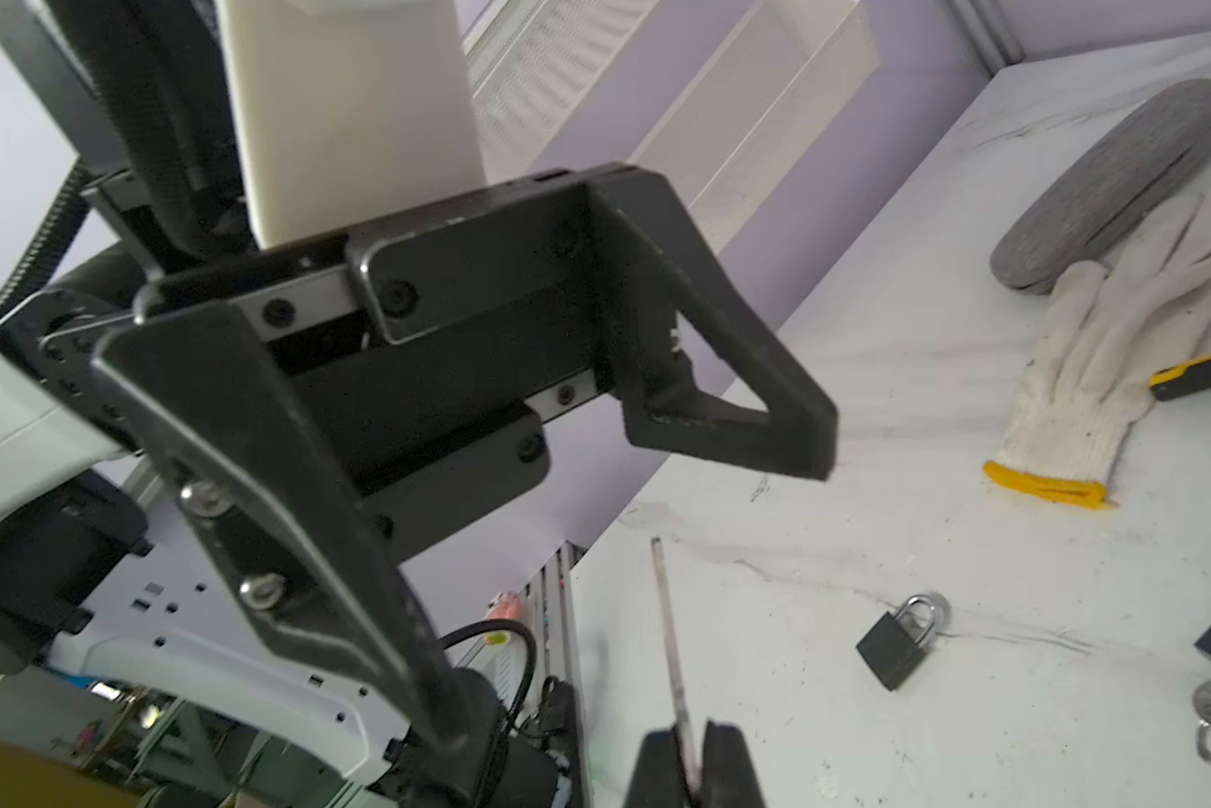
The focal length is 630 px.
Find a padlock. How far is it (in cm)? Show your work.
Pixel: (894, 650)
Endpoints: (873, 671), (934, 600)
Span in pixels = √((934 − 873)² + (671 − 600)²) = 94 px
Physical span ≈ 5.3 cm
Distance = focal length × physical span / span in pixels = 630 × 5.3 / 94 = 35.5 cm
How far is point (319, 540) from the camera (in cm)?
8.5
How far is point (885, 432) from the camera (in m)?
0.470
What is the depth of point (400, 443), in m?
0.146
